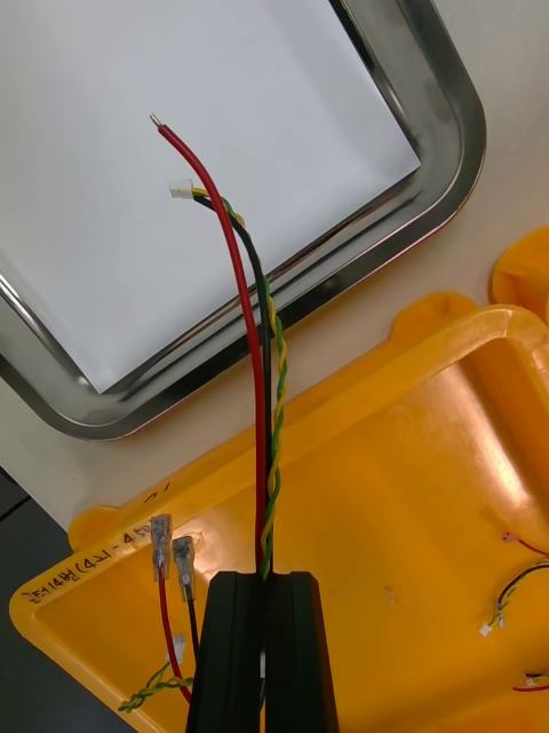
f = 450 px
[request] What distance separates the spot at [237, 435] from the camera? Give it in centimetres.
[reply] approx. 27.9 centimetres
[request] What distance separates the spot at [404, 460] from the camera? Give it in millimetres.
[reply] approx. 278 millimetres
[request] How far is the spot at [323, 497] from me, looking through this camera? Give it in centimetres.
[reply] approx. 28.8 centimetres
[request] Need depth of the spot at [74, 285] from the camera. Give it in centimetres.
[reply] approx. 24.3 centimetres
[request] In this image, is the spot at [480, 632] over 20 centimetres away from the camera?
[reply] yes
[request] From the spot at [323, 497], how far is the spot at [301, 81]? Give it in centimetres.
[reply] approx. 23.1 centimetres
